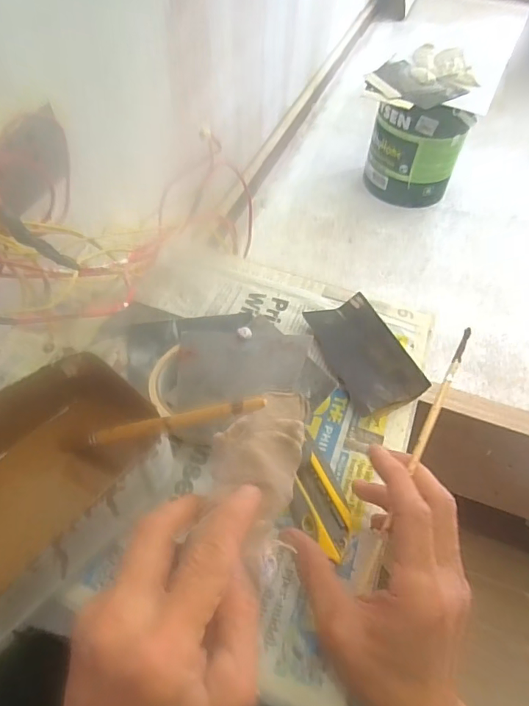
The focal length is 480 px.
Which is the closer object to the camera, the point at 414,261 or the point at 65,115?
the point at 65,115

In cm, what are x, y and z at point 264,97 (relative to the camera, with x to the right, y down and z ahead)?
(-0.1, -48.6, 91.8)

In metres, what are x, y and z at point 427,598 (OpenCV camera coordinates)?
(0.084, 0.126, 0.249)

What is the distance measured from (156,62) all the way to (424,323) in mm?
415

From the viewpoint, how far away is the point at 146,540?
228 millimetres

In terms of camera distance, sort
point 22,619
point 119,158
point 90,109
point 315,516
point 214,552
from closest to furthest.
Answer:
point 214,552, point 22,619, point 315,516, point 90,109, point 119,158

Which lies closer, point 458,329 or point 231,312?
point 231,312

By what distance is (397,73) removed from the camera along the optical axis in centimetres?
81.3

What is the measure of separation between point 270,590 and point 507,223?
0.901 metres

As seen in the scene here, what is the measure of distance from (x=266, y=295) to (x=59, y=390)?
0.222m

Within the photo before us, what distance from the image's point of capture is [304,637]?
300 millimetres

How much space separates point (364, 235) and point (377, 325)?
0.499m

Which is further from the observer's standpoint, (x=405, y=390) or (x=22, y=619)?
(x=405, y=390)

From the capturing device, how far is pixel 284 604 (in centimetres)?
31.0

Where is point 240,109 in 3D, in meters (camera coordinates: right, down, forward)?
(-0.041, -0.417, 0.825)

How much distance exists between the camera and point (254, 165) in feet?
3.068

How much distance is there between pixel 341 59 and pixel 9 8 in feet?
4.124

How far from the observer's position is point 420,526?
0.261 m

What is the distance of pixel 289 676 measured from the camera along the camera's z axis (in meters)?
0.288

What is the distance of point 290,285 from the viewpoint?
0.500m

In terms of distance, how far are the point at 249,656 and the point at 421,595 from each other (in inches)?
3.73

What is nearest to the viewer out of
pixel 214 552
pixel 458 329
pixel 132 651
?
pixel 132 651

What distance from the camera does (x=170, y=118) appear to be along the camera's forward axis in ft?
1.996
